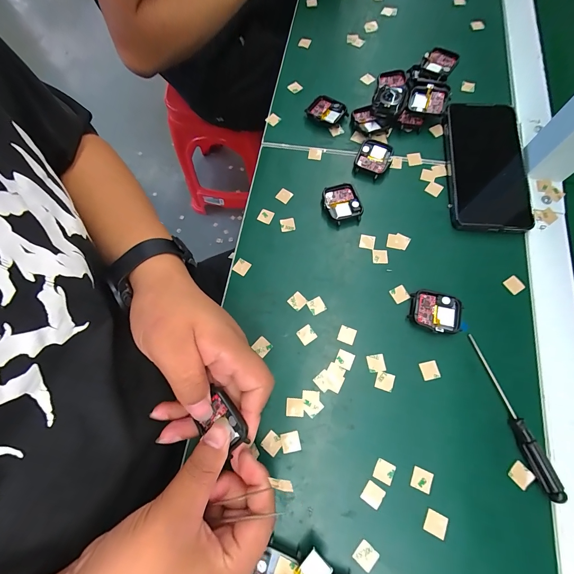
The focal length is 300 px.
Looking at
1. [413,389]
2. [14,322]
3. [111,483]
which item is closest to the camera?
[14,322]

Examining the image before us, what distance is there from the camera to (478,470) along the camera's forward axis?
0.244 meters

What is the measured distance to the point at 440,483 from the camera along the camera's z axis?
9.50 inches

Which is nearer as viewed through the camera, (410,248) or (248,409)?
(248,409)

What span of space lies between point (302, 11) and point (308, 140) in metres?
0.277

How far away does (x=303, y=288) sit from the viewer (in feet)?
0.985

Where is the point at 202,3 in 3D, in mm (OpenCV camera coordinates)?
(-115, -384, 402)

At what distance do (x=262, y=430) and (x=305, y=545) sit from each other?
8.9cm

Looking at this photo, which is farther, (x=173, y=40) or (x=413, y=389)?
(x=173, y=40)

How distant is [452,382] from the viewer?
0.266 metres

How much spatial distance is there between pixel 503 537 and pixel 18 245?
1.296ft

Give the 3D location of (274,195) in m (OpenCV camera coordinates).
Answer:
(-0.015, -0.105, 0.342)

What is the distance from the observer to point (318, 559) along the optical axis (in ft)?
0.702

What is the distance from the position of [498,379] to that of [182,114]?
88.5 centimetres

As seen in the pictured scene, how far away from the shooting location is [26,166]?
192 millimetres

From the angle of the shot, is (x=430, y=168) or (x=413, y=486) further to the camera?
(x=430, y=168)

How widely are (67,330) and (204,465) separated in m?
0.132

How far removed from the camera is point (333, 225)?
1.057 ft

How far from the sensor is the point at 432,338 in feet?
0.910

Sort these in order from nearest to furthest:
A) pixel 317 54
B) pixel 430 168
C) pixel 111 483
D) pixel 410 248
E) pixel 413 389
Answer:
pixel 111 483 < pixel 413 389 < pixel 410 248 < pixel 430 168 < pixel 317 54

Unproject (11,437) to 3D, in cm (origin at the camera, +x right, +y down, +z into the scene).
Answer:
(-16.8, 9.2, 18.1)

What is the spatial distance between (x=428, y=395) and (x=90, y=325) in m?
0.283

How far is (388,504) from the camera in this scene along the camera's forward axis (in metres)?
0.238
